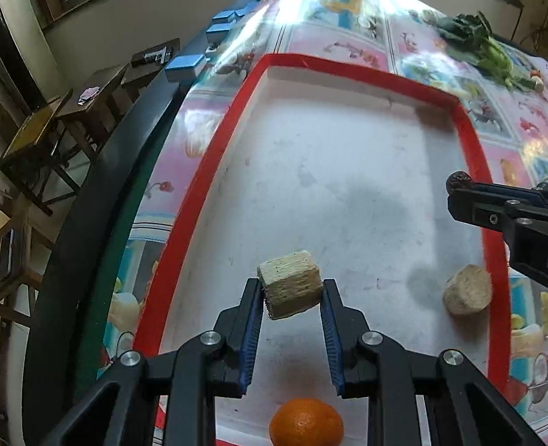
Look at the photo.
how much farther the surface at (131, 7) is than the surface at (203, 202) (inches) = 29.7
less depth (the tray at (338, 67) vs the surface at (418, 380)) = surface at (418, 380)
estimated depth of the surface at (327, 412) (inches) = 4.1
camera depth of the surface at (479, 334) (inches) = 5.1
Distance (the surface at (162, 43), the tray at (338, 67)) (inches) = 50.5
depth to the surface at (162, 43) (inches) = 41.6
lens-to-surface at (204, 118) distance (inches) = 9.0
